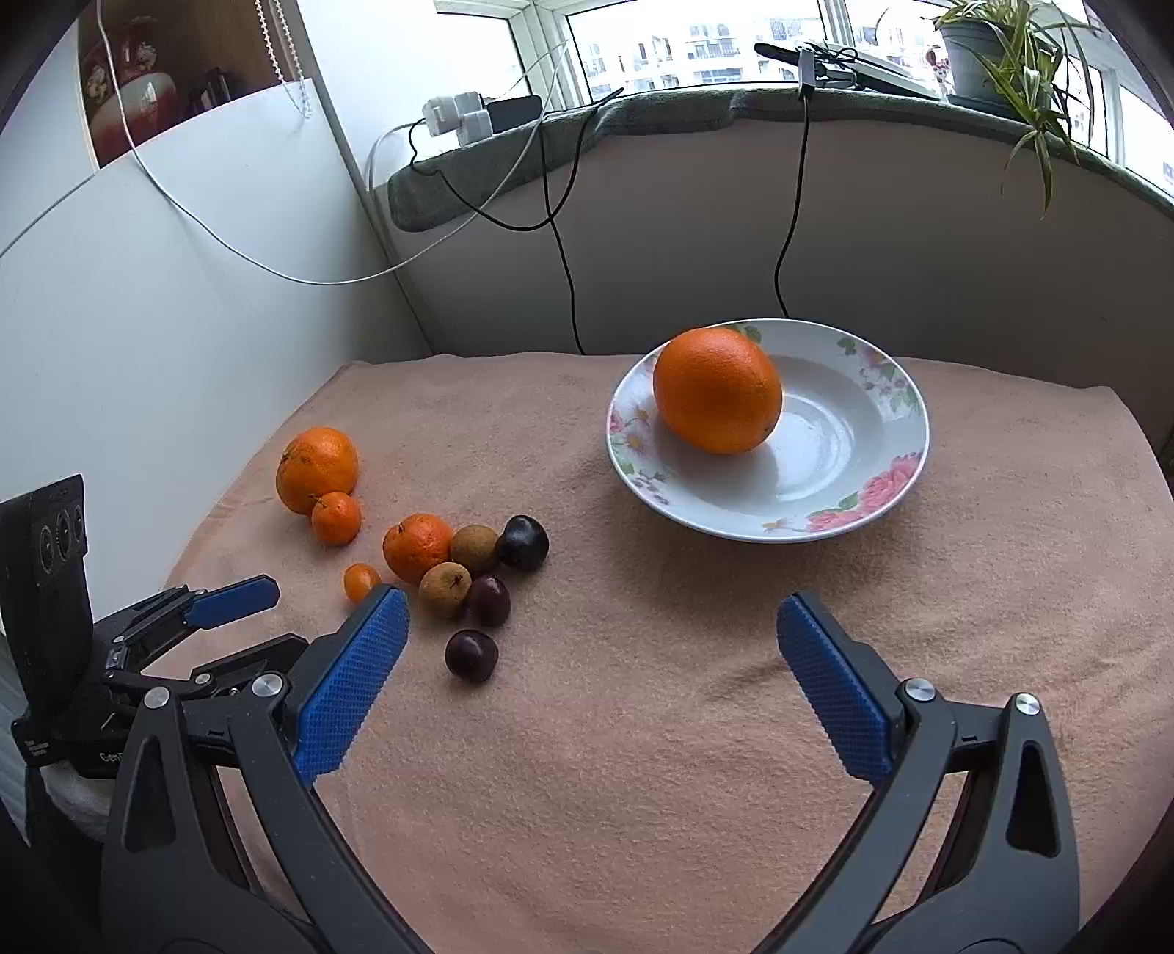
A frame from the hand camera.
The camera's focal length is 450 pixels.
- Does a 3 centimeters opening suffice to grasp the big orange at (715, 385) across its width? (Y/N)
- N
- Give the depth of the tiny orange fruit at (336, 518) relative to the camera. (Unit: cm)
- 26.9 centimeters
- What's the spatial distance between the big orange at (715, 385) and the flowered white plate at (845, 452)? (Unit: cm)
- 8.8 centimeters
- what depth is the flowered white plate at (845, 452) at
(Unit: cm)
- 21.8 centimeters
